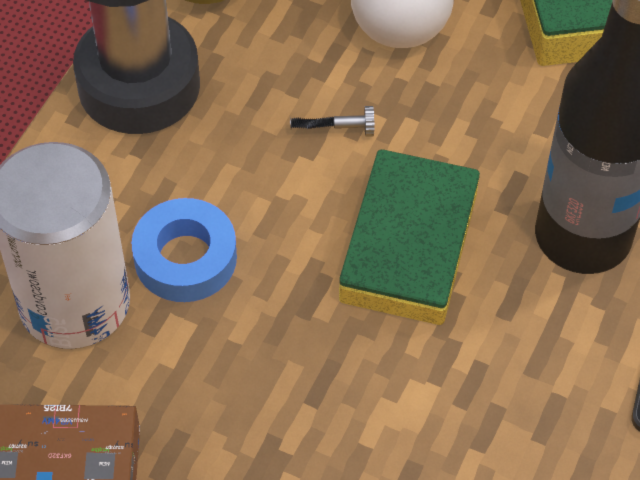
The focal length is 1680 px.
distance camera the bolt at pixel [340, 122]
I need it in mm. Tell me briefly.

Estimated at 1056 mm.

i need the depth for the sponge at pixel [409, 237]
I need it in mm. Tell me briefly.

About 993 mm.

depth from camera for pixel [43, 204]
I need it in mm. Tell me briefly.

Somewhere near 890 mm.

